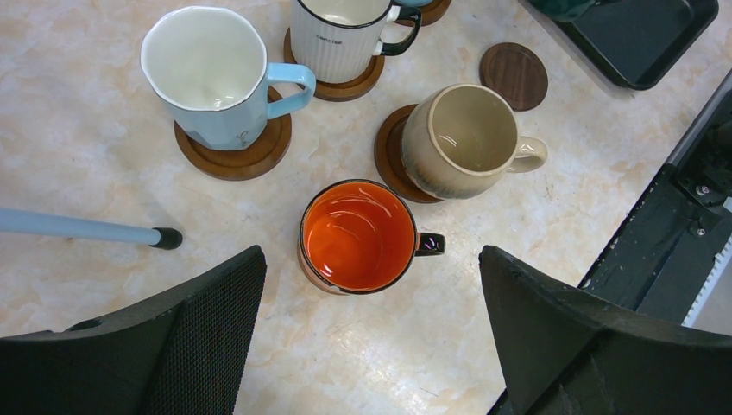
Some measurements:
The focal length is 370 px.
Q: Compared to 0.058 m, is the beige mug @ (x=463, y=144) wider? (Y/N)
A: Y
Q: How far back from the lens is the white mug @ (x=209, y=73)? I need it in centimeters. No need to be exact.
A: 32 cm
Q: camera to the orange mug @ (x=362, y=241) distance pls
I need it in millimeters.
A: 358 mm
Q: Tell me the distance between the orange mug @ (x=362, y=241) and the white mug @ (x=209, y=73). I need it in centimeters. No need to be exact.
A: 20 cm
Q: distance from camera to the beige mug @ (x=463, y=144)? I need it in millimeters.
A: 378 mm
